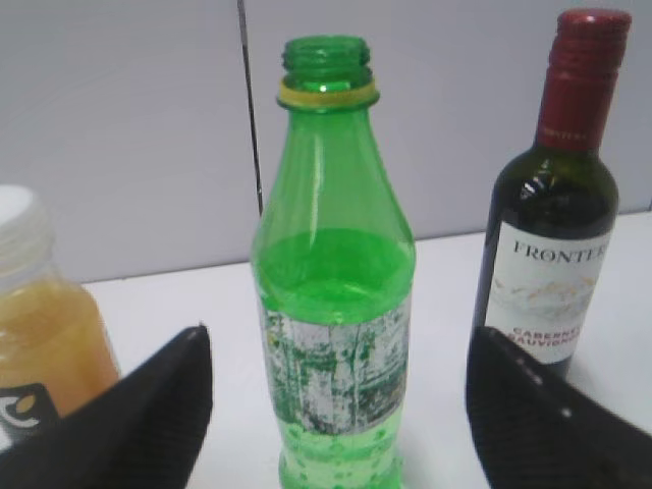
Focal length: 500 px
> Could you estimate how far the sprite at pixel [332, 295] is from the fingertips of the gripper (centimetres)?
Roughly 5.2 centimeters
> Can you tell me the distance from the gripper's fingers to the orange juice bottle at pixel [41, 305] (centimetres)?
Roughly 13.8 centimeters
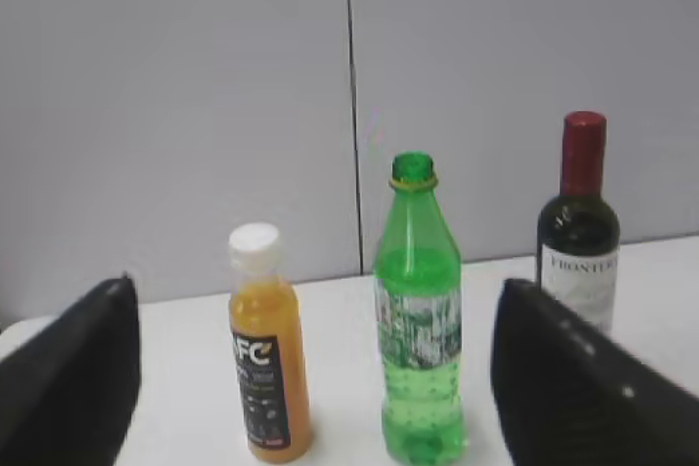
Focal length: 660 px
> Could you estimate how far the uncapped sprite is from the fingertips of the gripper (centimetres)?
Roughly 35.2 centimeters
